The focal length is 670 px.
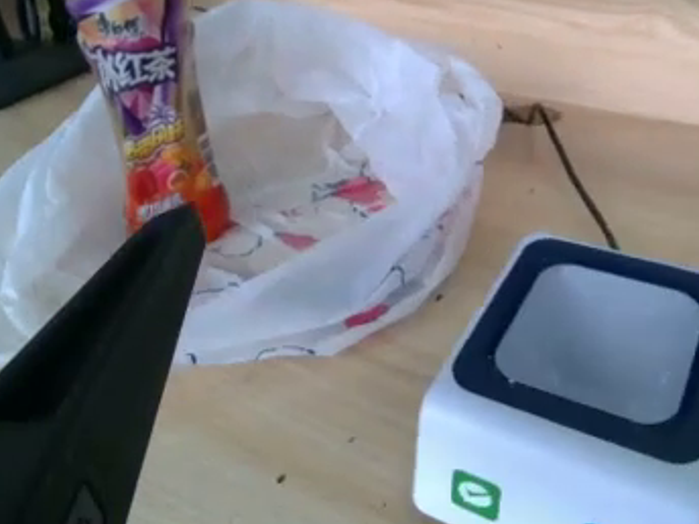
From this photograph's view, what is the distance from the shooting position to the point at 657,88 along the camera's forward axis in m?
0.539

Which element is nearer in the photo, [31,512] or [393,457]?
[31,512]

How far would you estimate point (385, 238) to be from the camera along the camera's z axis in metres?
0.348

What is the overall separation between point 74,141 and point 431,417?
310 millimetres

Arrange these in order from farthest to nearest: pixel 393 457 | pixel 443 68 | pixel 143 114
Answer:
pixel 443 68 > pixel 143 114 > pixel 393 457

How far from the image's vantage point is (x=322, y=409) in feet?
1.038

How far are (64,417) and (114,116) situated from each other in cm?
33.7

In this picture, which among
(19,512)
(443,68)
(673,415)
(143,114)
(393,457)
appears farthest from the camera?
(443,68)

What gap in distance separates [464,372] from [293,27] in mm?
361

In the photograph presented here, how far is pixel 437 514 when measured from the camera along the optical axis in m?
0.231

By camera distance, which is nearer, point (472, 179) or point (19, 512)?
point (19, 512)

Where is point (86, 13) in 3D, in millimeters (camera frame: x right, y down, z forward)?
(-132, -127, 351)

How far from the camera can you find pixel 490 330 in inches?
9.22

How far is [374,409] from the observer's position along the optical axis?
311 mm

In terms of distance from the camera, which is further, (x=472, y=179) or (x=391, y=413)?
(x=472, y=179)

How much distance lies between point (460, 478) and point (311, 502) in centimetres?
8.6

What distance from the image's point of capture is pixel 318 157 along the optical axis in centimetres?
51.6

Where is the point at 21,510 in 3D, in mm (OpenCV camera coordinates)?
(-32, 24, 69)

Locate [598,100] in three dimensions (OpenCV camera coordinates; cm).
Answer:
(22.2, -14.3, 57.1)

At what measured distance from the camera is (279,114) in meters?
0.541

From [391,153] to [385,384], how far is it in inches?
8.17

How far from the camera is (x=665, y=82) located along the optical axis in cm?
53.4

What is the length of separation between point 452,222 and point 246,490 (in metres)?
0.173
